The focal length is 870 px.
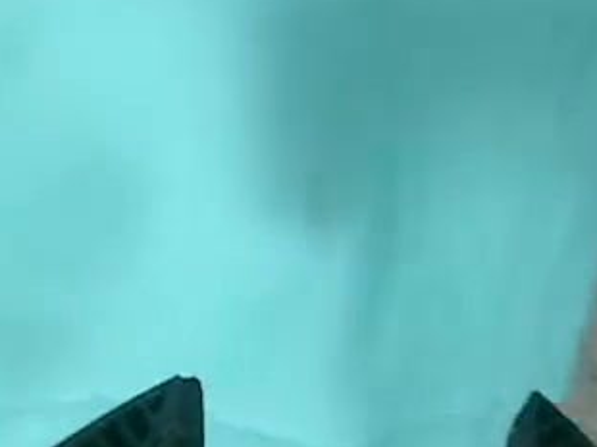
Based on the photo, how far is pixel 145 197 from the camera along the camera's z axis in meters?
0.163

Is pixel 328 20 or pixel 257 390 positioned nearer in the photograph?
pixel 328 20

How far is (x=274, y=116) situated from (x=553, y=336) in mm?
71

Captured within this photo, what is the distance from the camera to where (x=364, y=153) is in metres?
0.156

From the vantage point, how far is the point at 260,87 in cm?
15.2

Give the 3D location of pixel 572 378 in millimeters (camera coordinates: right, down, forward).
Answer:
(56, 32, 180)

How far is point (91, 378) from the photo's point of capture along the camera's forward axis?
177 millimetres

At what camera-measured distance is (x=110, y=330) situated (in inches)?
6.82

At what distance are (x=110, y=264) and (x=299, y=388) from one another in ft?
0.147

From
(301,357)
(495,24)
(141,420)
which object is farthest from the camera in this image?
(301,357)

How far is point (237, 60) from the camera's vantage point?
0.495ft

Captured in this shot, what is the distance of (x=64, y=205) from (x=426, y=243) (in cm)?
6.9

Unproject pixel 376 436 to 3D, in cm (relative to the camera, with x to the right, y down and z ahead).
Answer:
(1.6, 4.4, 17.9)

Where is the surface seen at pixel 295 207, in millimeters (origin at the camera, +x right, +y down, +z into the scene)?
(-1, -3, 159)

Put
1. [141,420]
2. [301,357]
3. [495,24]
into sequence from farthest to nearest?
[301,357], [495,24], [141,420]

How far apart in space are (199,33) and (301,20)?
0.69 inches

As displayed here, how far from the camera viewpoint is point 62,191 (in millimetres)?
163

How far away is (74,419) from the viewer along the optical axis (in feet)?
0.592

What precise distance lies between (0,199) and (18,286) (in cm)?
1.8

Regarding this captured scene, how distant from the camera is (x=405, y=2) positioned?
148mm

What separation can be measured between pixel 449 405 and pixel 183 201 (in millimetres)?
69

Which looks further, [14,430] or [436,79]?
[14,430]

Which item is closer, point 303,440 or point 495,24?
point 495,24
